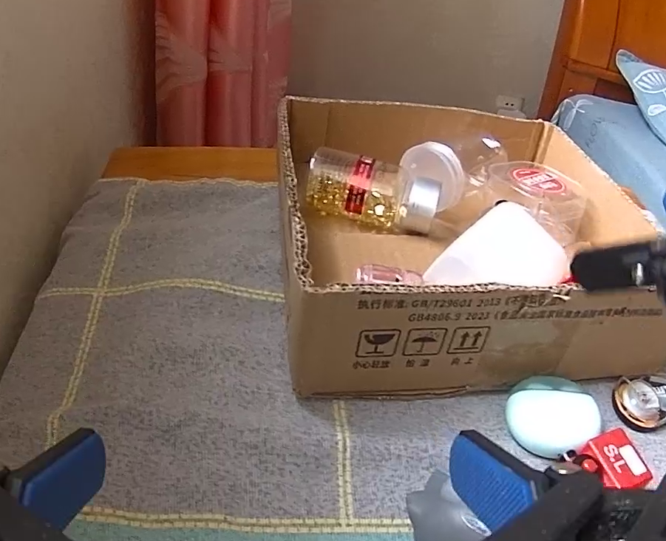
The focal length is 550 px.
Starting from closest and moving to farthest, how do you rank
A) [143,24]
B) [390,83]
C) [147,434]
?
[147,434] < [143,24] < [390,83]

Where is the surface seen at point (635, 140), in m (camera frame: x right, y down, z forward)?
(0.661, -0.289, 1.046)

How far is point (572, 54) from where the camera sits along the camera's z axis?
1.189 meters

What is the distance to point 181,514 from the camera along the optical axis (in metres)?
0.223

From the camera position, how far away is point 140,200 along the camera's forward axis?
1.340 ft

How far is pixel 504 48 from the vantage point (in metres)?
1.351

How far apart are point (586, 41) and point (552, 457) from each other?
1228mm

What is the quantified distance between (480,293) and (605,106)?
118.7cm

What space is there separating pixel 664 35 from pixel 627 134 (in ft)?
1.332

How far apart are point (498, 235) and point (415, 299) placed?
102mm

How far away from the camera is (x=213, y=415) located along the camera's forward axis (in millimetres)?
265

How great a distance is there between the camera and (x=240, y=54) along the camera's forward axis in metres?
0.660

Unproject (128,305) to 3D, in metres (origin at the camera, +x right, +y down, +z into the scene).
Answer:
(-0.124, 0.021, 0.319)

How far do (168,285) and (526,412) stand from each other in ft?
0.739

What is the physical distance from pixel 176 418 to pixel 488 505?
188mm

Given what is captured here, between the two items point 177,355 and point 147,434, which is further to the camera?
point 177,355

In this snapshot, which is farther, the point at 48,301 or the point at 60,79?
the point at 60,79

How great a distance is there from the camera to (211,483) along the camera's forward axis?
238mm

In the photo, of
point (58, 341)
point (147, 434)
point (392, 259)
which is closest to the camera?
point (147, 434)

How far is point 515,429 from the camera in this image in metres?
0.274

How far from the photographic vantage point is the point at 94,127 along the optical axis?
0.482 metres

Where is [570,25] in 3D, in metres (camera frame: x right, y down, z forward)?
(0.596, -0.608, 1.178)

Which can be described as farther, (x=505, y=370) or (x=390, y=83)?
(x=390, y=83)
